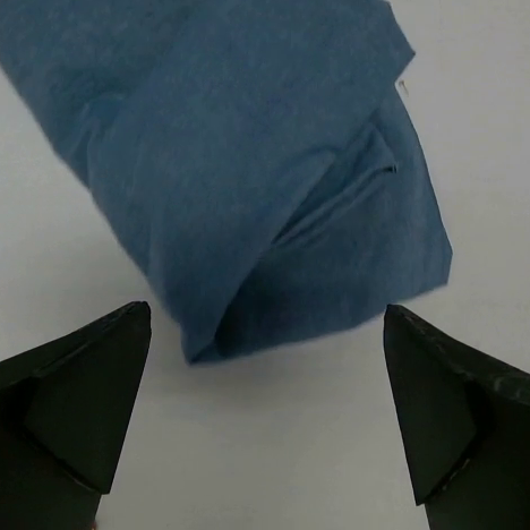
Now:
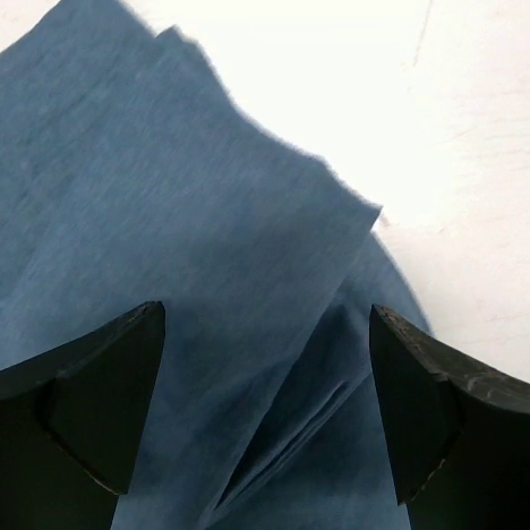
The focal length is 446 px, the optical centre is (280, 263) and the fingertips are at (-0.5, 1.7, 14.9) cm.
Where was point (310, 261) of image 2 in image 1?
[366, 75]
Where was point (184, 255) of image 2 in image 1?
[281, 58]
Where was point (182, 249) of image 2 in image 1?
[280, 54]
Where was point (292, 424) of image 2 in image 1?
[335, 194]
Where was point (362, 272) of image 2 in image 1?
[389, 117]
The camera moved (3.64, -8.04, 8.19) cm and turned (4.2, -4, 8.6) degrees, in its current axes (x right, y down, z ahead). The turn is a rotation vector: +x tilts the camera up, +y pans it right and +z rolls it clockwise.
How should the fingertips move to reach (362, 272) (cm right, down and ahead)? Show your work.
In image 1: (389, 117)
Lens distortion: small
Corrected for the turn = (389, 117) rotated by (-4.2, 4, -8.6) degrees = (399, 133)
Parallax in y = 133 - 272 = -139 px
Pixels from centre = 133 - 263 = -130 px
Depth = (focal length × move down - pixels from centre × move ahead) / parallax = (446 × (-8.04) - (-130) × 8.19) / (-139) = (-3585.84 - (-1064.7)) / (-139) = -2521.14 / (-139) = 18.1 cm
Right of the camera = (x - centre x) × depth / focal length = (362 - 280) × 18.1 / 446 = 3.3 cm
Down from the camera = (y - centre y) × depth / focal length = (272 - 263) × 18.1 / 446 = 0.4 cm
From the fingertips = (right, down, depth) - fingertips = (3.3, 0.4, 18.1) - (-0.5, 1.7, 14.9) = (3.8, -1.3, 3.2) cm
Between the fingers? no
